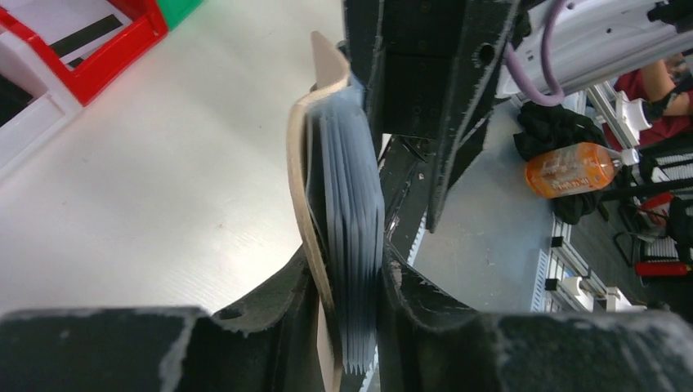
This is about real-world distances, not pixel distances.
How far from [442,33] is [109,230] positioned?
0.334m

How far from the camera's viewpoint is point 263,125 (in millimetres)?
447

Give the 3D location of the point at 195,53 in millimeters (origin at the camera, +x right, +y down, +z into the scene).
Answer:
(-183, -168, 410)

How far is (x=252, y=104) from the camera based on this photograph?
442 mm

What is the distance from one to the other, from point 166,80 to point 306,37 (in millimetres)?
216

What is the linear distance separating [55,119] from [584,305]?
1.055 m

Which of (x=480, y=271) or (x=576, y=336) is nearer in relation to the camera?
(x=576, y=336)

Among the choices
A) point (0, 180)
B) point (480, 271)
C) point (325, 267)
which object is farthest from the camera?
point (480, 271)

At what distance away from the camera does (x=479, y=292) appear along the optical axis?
2.095ft

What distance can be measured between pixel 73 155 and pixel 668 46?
946mm

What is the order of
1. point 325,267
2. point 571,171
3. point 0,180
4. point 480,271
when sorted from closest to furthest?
point 325,267
point 0,180
point 480,271
point 571,171

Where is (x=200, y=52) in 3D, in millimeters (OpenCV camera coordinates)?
(-178, -170, 414)

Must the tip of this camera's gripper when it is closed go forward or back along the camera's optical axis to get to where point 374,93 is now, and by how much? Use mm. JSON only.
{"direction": "forward", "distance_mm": 26}

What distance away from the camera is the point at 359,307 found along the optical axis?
0.122 m

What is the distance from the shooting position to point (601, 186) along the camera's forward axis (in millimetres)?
735

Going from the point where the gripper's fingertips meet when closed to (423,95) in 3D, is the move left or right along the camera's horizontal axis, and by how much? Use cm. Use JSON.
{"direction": "right", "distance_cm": 4.3}

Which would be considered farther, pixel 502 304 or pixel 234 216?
pixel 502 304

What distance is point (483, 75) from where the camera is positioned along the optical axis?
15.6 centimetres

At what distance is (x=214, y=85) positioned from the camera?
1.366 ft

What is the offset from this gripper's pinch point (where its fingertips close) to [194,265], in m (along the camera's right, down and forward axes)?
(-0.163, 0.054, 0.220)

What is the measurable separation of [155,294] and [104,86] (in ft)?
0.666

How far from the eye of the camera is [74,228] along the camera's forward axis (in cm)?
31.5

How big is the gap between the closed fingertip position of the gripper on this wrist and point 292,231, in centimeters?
30.4

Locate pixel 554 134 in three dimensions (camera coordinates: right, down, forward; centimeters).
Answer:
(46.4, -14.4, 80.5)

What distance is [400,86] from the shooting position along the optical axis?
0.657ft

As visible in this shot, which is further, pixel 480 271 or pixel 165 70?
pixel 480 271

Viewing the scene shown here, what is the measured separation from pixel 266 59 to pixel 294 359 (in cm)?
45.5
